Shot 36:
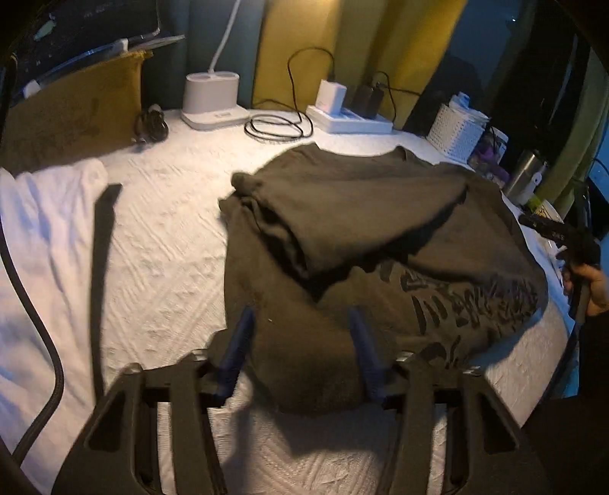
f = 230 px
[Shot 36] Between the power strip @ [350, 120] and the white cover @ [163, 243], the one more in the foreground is the white cover.
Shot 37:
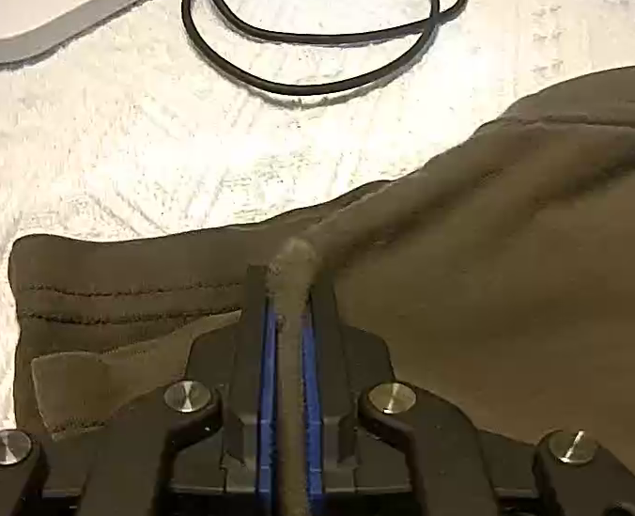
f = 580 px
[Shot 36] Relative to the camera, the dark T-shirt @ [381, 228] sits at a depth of 0.18 m.
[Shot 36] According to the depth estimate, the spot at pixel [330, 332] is 0.12 m from the camera.
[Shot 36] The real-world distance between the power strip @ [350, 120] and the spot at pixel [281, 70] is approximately 0.15 m.
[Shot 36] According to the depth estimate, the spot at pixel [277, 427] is 0.10 m from the camera.
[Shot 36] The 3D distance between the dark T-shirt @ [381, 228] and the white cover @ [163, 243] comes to 0.17 m.
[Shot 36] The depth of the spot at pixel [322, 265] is 0.15 m.
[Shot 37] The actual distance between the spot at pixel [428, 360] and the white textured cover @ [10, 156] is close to 0.12 m.
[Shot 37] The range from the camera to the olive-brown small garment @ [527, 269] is 0.12 m.
